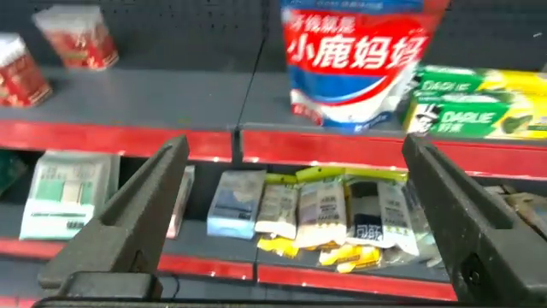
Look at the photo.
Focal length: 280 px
Between the surface at (50, 211) and the surface at (118, 153), the more distant from the lens is the surface at (50, 211).
